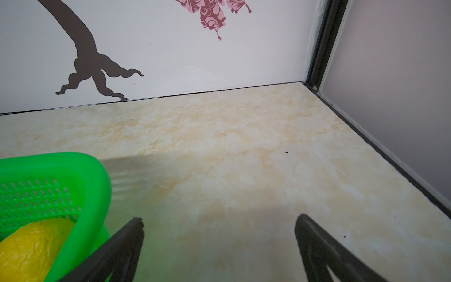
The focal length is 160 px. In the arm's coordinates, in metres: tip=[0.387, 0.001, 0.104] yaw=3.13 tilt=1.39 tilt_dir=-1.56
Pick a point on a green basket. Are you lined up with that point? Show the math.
Green basket: at (58, 184)
Spot straight below the gripper: (225, 270)
Error right in the picture ~ -0.153 m
Error up in the picture ~ 0.048 m
Picture right, in the arm's axes = (cos(yaw), sin(yaw)) = (cos(3.13), sin(3.13)) = (-1.000, 0.012)
Picture up, in the arm's axes = (-sin(yaw), cos(yaw)) = (-0.012, -1.000)
Move = error right * picture right + error up * picture up = -0.153 * (-1.000, 0.012) + 0.048 * (-0.012, -1.000) = (0.152, -0.050) m
New position = tip + move = (0.387, 0.001) + (0.152, -0.050) = (0.539, -0.049) m
Distance to move = sqrt(0.152**2 + (-0.050)**2) = 0.160 m
Lined up (within 0.02 m)? 0.160 >= 0.02, so no
